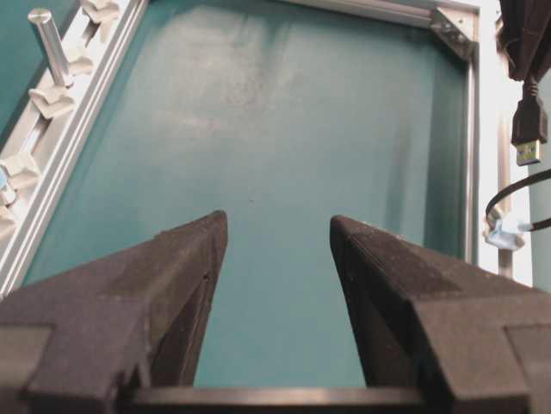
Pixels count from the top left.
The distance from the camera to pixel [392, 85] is 39.0 cm.
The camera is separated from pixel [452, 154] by 36.4 cm.
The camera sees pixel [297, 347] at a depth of 29.4 cm.
